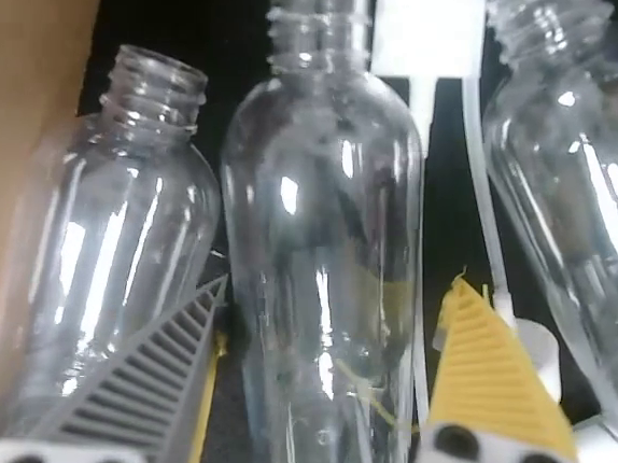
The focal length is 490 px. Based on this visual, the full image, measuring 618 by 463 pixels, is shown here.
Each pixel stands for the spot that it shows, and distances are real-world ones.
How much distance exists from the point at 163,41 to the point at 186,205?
4.7cm

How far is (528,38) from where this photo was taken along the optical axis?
0.320ft

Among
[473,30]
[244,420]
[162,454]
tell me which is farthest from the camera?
[244,420]

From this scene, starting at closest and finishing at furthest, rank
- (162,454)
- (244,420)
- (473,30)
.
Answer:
(162,454) → (473,30) → (244,420)

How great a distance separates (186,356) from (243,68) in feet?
0.24

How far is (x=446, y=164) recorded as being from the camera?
0.13m

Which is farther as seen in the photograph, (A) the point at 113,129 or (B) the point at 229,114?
(B) the point at 229,114

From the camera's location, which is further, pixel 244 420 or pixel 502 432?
pixel 244 420

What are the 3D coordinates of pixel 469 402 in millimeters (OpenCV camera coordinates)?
(29, 31, 91)

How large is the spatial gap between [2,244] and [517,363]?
0.11 m

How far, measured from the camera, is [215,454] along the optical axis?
6.58 inches

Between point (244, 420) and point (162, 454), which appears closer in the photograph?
point (162, 454)

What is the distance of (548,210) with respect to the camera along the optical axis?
0.335 ft

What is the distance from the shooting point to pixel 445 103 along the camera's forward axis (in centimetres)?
12.7

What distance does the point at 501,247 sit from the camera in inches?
5.47

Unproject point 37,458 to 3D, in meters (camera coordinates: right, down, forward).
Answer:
(-0.040, 0.033, 0.070)

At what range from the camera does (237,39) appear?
0.12 m

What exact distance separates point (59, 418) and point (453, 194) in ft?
0.35

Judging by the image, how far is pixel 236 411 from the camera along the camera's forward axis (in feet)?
0.53

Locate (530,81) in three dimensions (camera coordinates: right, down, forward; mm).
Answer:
(44, -30, 99)

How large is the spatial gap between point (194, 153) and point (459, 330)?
70 mm

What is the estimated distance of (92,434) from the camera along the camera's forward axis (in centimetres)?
8.0

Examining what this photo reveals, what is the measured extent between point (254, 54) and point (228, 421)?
0.378ft
